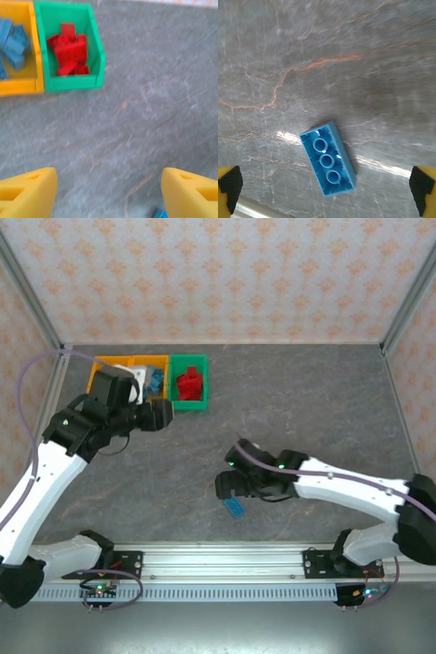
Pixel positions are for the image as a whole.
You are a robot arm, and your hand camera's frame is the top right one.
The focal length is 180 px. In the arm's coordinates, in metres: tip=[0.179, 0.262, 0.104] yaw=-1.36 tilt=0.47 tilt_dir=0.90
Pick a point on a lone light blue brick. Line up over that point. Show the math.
Lone light blue brick: at (327, 164)
Going straight down, the gripper lands at: (352, 134)
Offset right in the picture ≈ -0.020 m
Offset up in the picture ≈ -0.025 m
Picture right, in the arm's axes = (cos(yaw), sin(yaw)) = (cos(-1.36), sin(-1.36)) = (0.209, -0.978)
Picture up, in the arm's axes = (-sin(yaw), cos(yaw)) = (0.978, 0.209)
Move = offset right × picture right + offset up × picture up = -0.020 × (0.209, -0.978) + (-0.025) × (0.978, 0.209) = (-0.029, 0.014) m
New position = tip + move = (0.179, 0.262) + (-0.029, 0.014) = (0.150, 0.276) m
Length of the move = √((-0.029)² + 0.014²) = 0.032 m
Lined up before the move (within 0.02 m)? 0.032 ≥ 0.02, so no
